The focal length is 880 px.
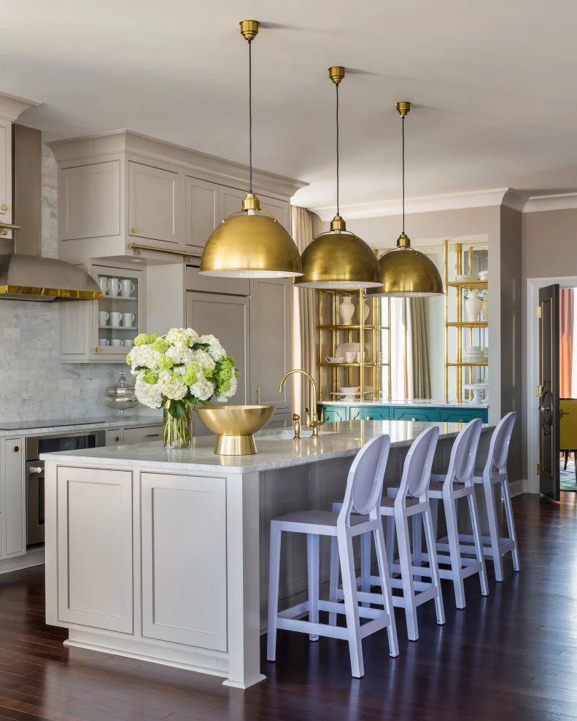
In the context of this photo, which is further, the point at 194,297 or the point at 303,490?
the point at 194,297

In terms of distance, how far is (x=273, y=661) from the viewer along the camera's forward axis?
12.4ft

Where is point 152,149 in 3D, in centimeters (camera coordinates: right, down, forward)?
(-95, -147, 614)

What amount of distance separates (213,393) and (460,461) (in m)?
1.54

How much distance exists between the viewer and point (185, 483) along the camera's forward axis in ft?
12.0

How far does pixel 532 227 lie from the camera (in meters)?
8.48

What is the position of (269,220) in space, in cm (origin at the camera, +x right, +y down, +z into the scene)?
(-9, -65, 407)

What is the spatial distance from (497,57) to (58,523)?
318 centimetres

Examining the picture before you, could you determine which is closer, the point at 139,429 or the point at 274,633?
the point at 274,633

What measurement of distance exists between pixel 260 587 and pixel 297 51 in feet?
8.66

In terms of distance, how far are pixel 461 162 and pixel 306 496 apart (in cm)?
349

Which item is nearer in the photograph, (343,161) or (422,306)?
(343,161)

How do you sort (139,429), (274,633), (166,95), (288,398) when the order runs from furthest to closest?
(288,398) > (139,429) > (166,95) > (274,633)

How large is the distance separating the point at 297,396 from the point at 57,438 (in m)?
3.40

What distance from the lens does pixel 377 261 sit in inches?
196

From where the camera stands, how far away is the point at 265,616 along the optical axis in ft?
13.5

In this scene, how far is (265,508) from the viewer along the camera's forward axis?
411 cm

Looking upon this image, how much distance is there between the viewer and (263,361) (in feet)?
24.2

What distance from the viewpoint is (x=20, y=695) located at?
3410 mm

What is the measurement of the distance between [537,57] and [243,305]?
10.7ft

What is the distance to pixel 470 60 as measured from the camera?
4.58 metres

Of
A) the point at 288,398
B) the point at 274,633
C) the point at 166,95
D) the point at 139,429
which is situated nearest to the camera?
the point at 274,633

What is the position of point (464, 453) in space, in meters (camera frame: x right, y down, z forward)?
(0.98, 0.52, 4.92)
